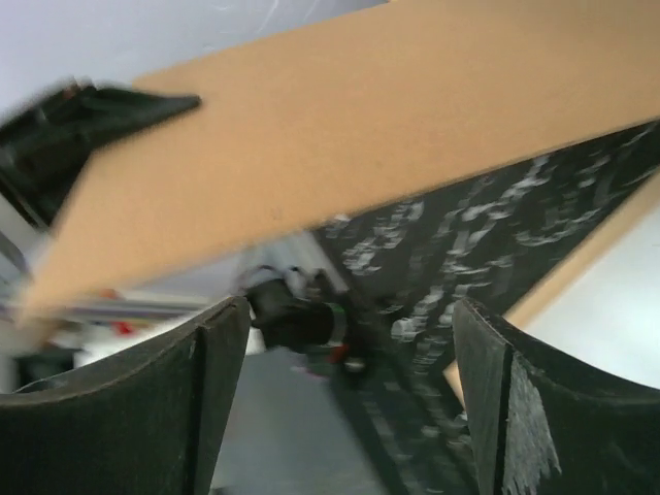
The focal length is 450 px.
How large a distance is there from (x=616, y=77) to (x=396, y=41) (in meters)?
0.149

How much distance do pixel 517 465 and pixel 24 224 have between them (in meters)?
0.313

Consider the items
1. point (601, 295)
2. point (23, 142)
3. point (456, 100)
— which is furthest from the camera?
point (601, 295)

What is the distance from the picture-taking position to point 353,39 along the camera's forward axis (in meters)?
0.334

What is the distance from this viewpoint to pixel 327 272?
71.0 centimetres

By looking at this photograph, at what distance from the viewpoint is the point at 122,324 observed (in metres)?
0.751

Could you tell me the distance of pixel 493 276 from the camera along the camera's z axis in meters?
0.468

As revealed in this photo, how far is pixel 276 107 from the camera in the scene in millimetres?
278

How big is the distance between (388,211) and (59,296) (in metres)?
0.471

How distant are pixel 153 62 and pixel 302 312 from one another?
42.4 cm

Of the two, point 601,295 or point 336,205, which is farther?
point 601,295

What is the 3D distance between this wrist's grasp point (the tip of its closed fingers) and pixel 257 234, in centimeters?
6.0

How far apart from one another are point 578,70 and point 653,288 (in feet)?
0.736

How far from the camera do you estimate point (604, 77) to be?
211 millimetres

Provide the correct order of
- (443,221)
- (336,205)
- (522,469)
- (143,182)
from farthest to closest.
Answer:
1. (443,221)
2. (143,182)
3. (336,205)
4. (522,469)

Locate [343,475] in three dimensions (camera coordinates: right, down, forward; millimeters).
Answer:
(20, 311, 604)

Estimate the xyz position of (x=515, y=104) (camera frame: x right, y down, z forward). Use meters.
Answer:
(0.091, -0.070, 0.213)

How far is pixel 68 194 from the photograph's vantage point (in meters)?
0.295

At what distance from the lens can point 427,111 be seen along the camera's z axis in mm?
228

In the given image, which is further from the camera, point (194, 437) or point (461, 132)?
point (461, 132)

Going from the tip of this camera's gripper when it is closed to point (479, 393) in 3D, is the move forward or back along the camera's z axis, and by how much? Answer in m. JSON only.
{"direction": "back", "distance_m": 0.036}

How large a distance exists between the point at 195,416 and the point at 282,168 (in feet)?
0.467

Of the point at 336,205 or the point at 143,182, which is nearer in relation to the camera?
the point at 336,205

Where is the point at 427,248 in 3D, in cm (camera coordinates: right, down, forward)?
(12.2, 0.1, 55.0)

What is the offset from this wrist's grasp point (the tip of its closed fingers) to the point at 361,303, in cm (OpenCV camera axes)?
(3.9, 6.0, 48.3)

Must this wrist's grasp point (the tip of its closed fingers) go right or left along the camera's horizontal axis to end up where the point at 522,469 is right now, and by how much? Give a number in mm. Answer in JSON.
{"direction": "right", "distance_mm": 30}

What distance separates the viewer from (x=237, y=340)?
0.456 ft
